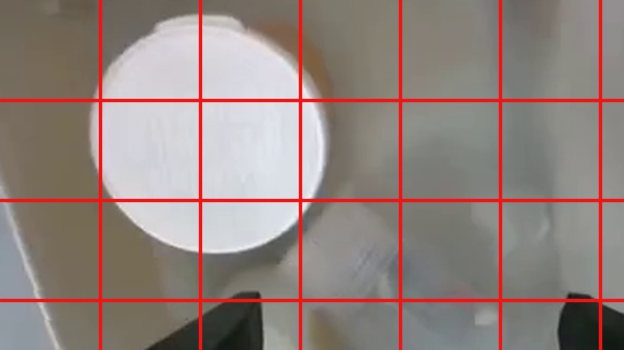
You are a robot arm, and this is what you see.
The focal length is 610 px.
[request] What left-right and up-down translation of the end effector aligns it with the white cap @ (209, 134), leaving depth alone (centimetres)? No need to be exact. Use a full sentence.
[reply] Getting the TCP in line with the white cap @ (209, 134) takes 4 cm to the left and 3 cm up.
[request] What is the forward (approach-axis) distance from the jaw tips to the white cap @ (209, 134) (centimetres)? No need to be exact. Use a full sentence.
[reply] The approach-axis offset between the TCP and the white cap @ (209, 134) is 2 cm.
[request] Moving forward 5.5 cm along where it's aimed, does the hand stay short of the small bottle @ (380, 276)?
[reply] yes
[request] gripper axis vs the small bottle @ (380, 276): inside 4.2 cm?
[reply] yes
